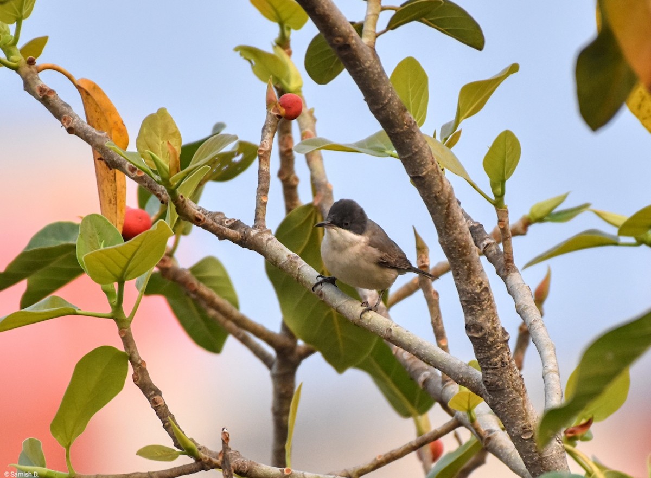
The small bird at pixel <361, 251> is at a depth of 0.825 m.
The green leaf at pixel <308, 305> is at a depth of 0.744 m.
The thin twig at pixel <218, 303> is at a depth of 0.748 m.
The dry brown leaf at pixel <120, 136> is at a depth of 0.640 m.
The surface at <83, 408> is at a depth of 0.569 m.
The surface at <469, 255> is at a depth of 0.512 m.
